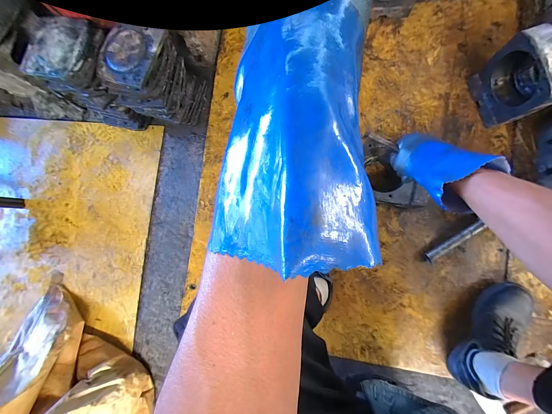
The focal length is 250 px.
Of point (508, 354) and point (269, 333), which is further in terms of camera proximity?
point (508, 354)

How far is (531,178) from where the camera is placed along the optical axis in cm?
64.4

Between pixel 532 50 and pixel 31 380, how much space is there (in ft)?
4.425

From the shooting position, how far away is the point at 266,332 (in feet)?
0.467

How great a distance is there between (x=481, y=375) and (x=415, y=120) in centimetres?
64.0

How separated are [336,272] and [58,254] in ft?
2.723

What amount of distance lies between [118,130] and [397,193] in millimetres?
872

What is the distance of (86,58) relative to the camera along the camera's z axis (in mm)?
573

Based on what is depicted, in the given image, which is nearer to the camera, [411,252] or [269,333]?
[269,333]

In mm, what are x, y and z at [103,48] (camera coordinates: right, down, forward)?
(-407, -375, 582)

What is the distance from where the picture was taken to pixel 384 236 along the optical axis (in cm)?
68.9

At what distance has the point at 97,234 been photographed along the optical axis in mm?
780

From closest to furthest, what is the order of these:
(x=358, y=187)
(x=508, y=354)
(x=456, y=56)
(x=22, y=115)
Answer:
(x=358, y=187), (x=508, y=354), (x=456, y=56), (x=22, y=115)

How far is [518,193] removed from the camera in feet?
0.911

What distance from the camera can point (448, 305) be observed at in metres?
0.649

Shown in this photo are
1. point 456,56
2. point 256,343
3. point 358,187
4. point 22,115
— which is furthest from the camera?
point 22,115

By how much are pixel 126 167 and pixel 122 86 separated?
29.8cm

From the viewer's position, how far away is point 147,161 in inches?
31.31

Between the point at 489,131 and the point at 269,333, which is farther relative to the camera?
the point at 489,131

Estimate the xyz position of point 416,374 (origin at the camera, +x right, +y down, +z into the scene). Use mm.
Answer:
(365, 438, 642)

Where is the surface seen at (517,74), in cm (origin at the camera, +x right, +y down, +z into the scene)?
(59.8, -32.9, 60.8)

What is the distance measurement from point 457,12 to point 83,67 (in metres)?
1.013

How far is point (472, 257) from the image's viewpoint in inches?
25.60
